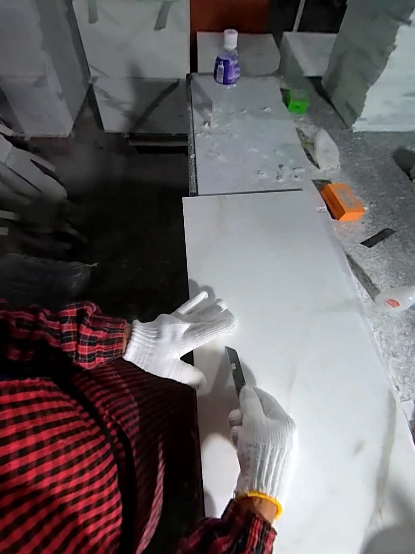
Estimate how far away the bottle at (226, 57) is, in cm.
52.8
